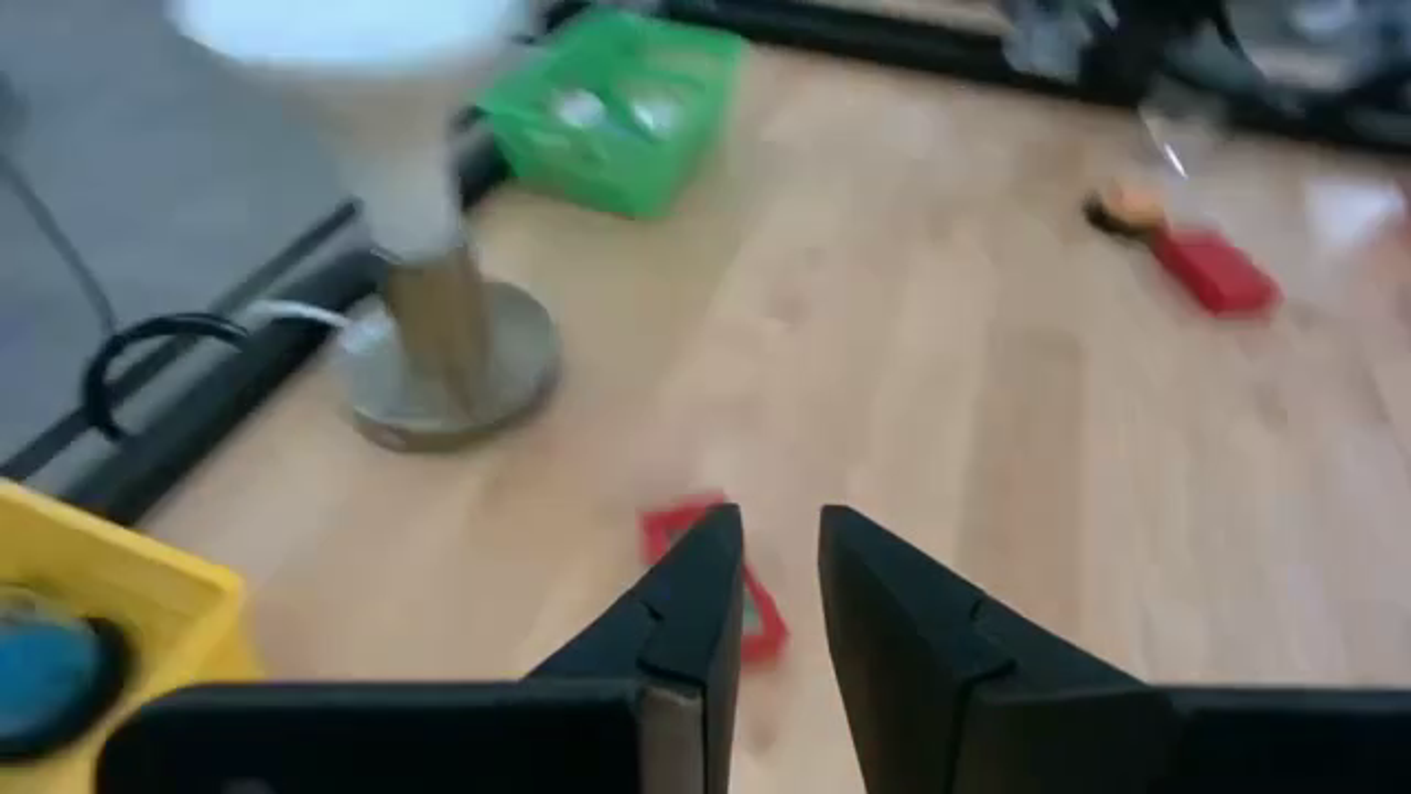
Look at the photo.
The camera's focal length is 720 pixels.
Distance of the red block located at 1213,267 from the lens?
38.4 cm

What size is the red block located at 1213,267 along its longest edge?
6.4 cm

